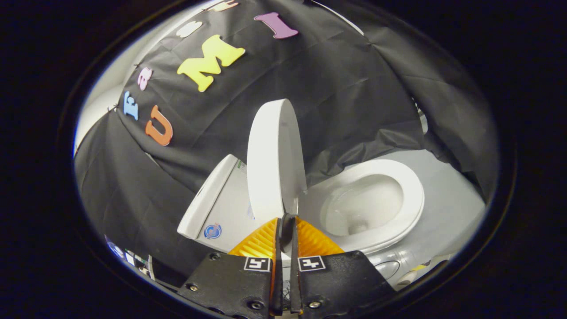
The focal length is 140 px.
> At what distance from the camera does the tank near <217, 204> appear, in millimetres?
345 mm
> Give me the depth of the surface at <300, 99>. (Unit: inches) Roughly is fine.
30 in
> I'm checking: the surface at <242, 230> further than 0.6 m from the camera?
no
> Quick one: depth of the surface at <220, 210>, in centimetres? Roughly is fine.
34 cm
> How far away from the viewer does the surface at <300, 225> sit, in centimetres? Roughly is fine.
12 cm
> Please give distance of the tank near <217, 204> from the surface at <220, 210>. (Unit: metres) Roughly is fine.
0.02 m
